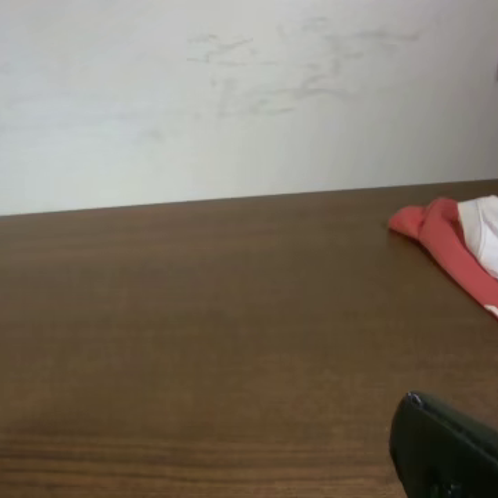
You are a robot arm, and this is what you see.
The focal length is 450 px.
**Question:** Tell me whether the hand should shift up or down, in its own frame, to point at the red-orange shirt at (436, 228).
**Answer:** down

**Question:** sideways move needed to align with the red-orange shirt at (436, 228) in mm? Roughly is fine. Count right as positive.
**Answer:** 251

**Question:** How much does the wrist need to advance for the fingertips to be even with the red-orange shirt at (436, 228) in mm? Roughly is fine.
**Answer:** 344

